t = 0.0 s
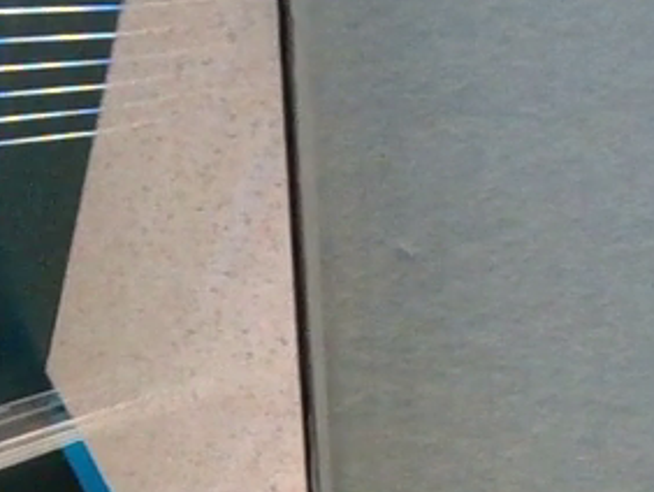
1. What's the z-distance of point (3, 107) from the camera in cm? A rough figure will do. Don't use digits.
Fifty-three centimetres
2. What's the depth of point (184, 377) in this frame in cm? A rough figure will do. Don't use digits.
Fifty-six centimetres
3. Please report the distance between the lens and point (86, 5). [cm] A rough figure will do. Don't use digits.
Fifty-one centimetres
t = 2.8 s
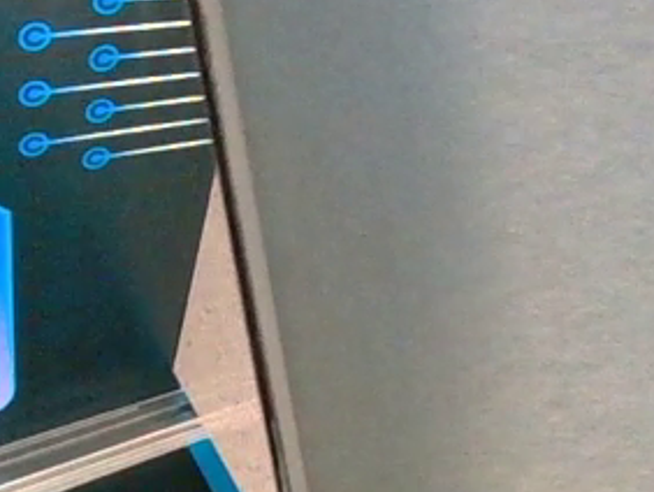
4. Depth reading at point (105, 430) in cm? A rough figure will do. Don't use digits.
Seventy-eight centimetres
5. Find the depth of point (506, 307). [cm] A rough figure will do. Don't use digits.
Nine centimetres
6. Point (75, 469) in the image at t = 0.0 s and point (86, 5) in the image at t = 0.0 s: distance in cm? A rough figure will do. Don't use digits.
Forty-three centimetres
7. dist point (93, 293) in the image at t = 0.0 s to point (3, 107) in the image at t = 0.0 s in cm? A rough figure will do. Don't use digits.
Sixteen centimetres
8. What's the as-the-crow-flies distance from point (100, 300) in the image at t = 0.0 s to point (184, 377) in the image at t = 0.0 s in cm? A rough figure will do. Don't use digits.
Eleven centimetres
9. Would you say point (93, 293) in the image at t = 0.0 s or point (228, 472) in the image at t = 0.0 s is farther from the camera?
Point (93, 293) in the image at t = 0.0 s
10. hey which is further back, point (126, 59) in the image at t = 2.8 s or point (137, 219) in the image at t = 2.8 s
Point (137, 219) in the image at t = 2.8 s
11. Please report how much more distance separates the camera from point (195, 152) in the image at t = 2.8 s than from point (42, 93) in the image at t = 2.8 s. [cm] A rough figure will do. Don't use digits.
Nine centimetres
